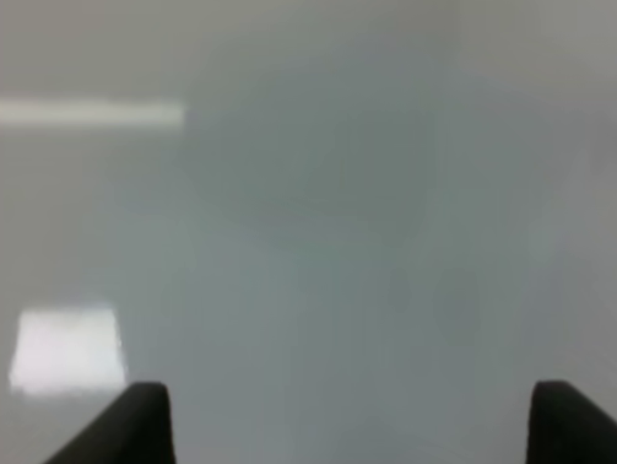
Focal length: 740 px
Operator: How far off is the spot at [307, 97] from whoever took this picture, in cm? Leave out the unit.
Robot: 82.0
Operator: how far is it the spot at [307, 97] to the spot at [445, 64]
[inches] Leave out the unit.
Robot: 6.2
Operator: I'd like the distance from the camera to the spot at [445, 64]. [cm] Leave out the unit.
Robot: 82.7
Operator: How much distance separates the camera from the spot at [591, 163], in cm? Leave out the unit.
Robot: 84.7
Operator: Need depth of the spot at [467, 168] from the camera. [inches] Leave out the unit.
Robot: 33.0
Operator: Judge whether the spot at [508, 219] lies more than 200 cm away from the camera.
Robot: No.
